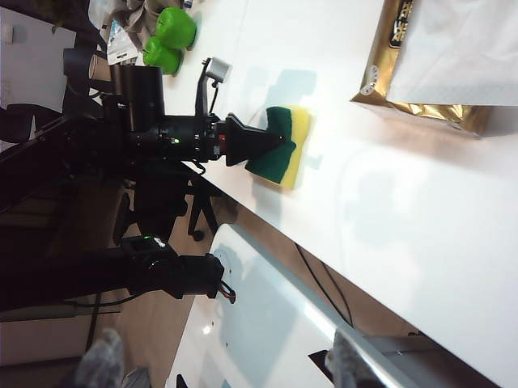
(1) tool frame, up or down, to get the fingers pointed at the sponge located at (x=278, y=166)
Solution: It's down.
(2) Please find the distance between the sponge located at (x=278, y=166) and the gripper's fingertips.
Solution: 39.2 centimeters from the fingertips.
